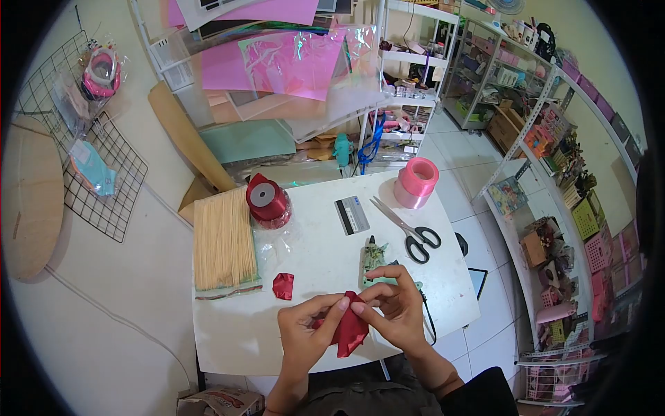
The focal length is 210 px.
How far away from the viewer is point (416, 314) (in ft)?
0.633

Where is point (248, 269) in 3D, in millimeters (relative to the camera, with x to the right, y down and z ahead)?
(-152, 128, 379)

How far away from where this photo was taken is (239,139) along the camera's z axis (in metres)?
1.031

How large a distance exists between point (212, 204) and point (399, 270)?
42.2cm

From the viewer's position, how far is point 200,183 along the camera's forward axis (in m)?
1.080

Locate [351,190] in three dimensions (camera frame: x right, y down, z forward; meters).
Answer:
(0.054, -0.028, 0.476)

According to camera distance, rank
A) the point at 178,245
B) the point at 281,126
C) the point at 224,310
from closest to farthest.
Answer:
the point at 224,310
the point at 178,245
the point at 281,126

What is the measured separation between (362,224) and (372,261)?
8.9 centimetres

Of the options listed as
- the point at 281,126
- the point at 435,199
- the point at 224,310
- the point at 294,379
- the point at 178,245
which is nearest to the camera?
the point at 294,379

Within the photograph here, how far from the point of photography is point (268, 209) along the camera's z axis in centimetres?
37.8

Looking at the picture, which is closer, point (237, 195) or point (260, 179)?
point (260, 179)

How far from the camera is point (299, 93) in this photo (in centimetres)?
80.9

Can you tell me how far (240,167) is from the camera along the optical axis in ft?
4.383

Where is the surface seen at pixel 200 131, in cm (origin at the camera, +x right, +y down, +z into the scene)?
(-70.2, -39.9, 97.8)

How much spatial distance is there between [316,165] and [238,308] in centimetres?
113.6

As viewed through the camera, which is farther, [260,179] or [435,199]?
[435,199]

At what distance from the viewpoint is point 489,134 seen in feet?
4.894

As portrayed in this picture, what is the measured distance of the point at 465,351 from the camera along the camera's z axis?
750mm

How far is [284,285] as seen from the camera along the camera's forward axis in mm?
374

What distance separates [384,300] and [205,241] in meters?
0.371

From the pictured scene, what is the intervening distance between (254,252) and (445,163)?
4.820 feet

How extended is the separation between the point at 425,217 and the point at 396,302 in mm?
268

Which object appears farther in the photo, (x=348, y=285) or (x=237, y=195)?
(x=237, y=195)
